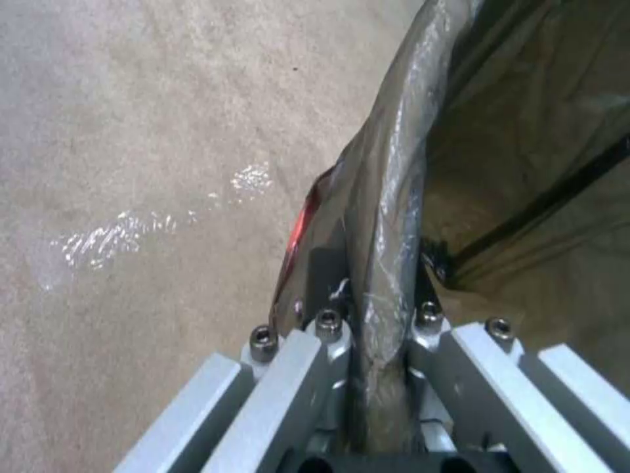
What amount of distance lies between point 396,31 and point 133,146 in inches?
26.05

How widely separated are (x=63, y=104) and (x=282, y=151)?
305mm

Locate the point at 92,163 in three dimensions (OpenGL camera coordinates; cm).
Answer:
(-28.6, 7.9, -41.0)

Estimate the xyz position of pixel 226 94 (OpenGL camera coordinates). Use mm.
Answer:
(-147, 188, -530)

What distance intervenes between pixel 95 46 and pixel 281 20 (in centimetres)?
33.5

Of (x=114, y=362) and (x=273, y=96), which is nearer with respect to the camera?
(x=114, y=362)

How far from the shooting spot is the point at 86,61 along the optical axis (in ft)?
1.49

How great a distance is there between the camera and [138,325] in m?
0.37

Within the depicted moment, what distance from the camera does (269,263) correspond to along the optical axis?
1.510 feet

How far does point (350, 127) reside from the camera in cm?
62.1

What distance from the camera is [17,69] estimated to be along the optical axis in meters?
0.41

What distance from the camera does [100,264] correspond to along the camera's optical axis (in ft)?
1.22

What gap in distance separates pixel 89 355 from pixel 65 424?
0.05 m

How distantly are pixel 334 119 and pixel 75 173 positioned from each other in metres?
0.41

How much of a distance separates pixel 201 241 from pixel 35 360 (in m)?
0.19

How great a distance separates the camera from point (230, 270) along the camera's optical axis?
42.9 centimetres

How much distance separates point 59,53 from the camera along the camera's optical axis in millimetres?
441

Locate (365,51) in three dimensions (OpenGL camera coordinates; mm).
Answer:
(118, 330, -723)

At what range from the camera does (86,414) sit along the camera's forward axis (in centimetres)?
32.2

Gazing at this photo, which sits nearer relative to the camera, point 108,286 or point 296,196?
point 108,286

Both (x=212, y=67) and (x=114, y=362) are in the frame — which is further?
(x=212, y=67)
